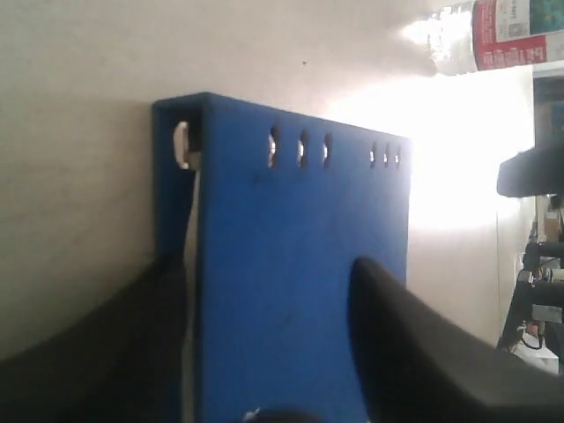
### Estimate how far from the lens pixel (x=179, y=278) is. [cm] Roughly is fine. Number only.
11

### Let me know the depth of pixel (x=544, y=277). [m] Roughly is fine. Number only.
1.02

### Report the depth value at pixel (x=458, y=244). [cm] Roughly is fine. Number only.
48

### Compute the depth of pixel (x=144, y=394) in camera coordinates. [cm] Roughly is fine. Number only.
8

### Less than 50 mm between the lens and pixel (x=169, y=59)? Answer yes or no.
No.

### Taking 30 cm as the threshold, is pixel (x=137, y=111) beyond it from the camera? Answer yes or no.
No.

